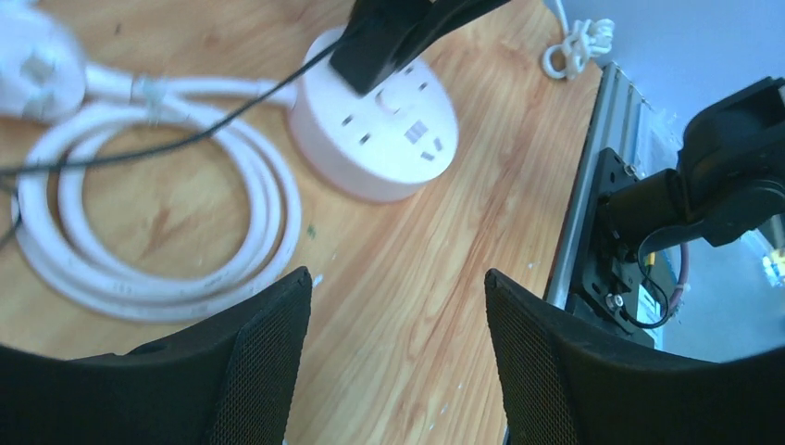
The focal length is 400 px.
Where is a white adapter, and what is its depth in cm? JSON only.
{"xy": [377, 139], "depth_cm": 21.1}
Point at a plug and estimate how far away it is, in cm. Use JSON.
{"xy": [42, 55], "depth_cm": 14.0}
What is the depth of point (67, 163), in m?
0.15
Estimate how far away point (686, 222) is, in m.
0.30
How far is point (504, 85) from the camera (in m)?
0.37
